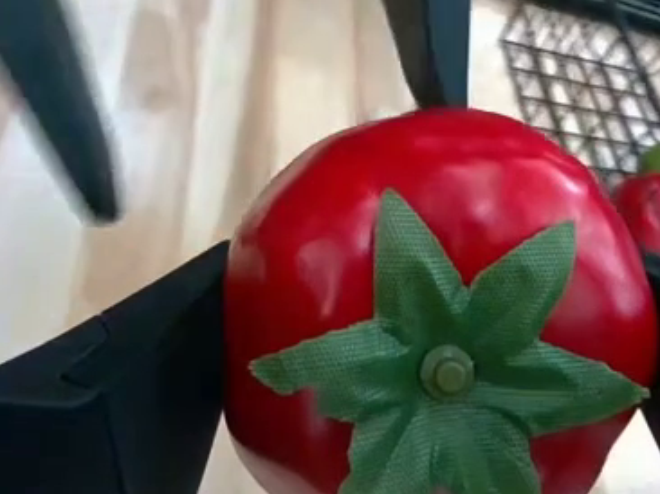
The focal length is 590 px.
Zoomed in at the bottom of this image and scrolling up, which of the green calyx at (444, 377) or the red tomato at (487, 179) comes into view first?

the green calyx

If the goal is to get the green calyx farther from the photo's vertical midline, should I tap its right or left side?

left

If one arm comes in from the left edge of the photo and another from the right, which arm is farther from the red tomato at (487, 179), right or left?

left

Swinging the camera to the left, is the green calyx lost from view earlier or later than the middle of the current shot?

earlier

